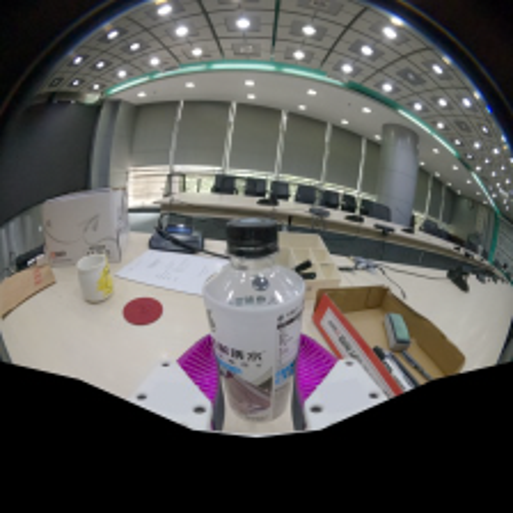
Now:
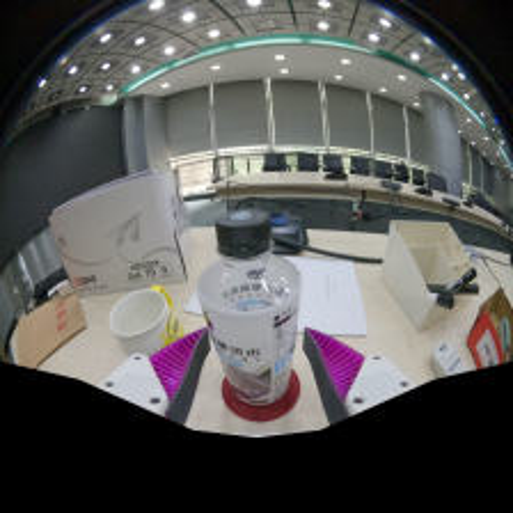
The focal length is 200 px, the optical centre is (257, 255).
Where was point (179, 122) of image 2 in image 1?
[145, 133]
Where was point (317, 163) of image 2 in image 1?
[264, 189]
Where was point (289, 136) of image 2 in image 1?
[243, 160]
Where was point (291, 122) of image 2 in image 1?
[247, 147]
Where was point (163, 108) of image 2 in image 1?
[134, 117]
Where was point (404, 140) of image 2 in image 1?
[357, 171]
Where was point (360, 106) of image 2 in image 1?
[318, 137]
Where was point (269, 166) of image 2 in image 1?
[218, 187]
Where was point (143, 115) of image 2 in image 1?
[115, 121]
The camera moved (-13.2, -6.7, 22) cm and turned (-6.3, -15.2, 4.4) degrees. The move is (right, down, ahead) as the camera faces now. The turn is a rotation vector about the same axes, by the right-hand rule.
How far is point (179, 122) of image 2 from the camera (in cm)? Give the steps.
Match in image 1: (145, 133)
Lens distortion: too large to triangulate
Depth ~ 390.7 cm
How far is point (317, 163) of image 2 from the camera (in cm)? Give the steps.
Match in image 1: (264, 189)
Lens distortion: too large to triangulate
Depth ~ 401.4 cm
